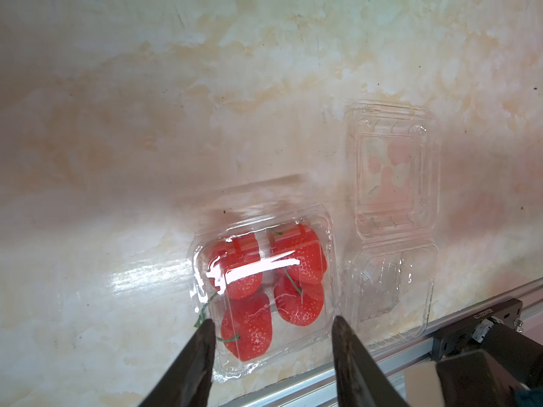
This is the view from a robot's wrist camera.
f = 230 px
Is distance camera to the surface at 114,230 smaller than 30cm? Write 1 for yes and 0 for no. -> 1
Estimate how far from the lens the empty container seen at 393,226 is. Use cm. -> That's 23.7cm.
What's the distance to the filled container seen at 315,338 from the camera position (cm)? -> Around 22.7cm.
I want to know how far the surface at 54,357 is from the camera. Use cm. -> Somewhere near 14.6cm.
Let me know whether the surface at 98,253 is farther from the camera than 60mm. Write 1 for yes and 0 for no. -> 1
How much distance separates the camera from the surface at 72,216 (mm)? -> The surface at 72,216 sits about 135mm away.
